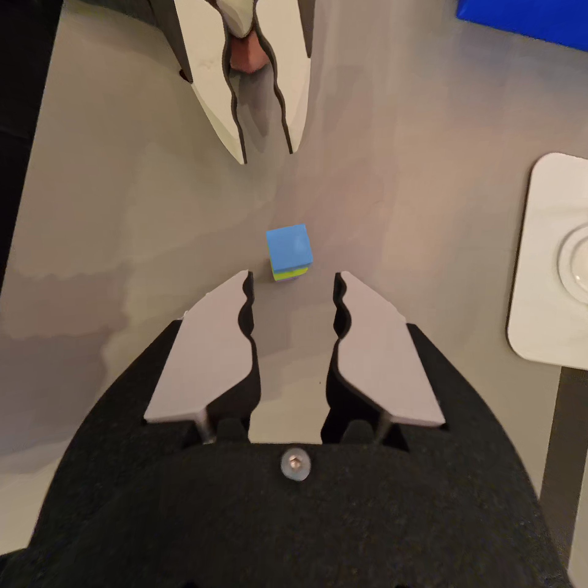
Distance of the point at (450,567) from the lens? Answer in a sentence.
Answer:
The camera sees the point at (450,567) at a depth of 38 millimetres.
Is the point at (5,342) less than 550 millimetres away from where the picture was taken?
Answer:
Yes
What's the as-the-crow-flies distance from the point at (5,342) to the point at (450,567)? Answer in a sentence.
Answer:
The Euclidean distance from the point at (5,342) to the point at (450,567) measures 347 millimetres.
